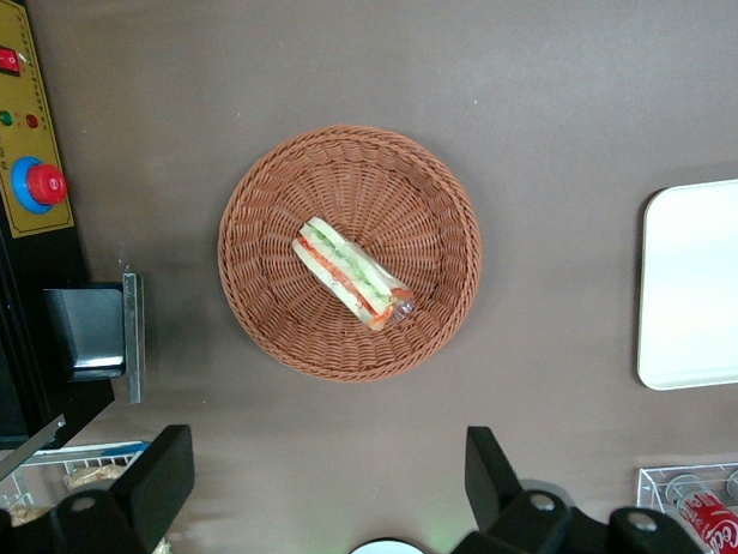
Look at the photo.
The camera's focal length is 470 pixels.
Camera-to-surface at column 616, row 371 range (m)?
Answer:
Roughly 0.61 metres
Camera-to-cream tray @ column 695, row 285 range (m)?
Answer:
Roughly 0.57 metres
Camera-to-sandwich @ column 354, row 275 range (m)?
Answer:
Roughly 0.48 metres
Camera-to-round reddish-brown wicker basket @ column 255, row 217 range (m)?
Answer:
Roughly 0.54 metres
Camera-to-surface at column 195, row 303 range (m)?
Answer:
Roughly 0.59 metres
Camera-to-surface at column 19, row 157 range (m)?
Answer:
Roughly 0.47 metres
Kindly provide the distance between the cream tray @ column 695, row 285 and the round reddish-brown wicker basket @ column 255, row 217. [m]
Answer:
Roughly 0.54 metres
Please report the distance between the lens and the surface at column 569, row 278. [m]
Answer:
Roughly 0.58 metres
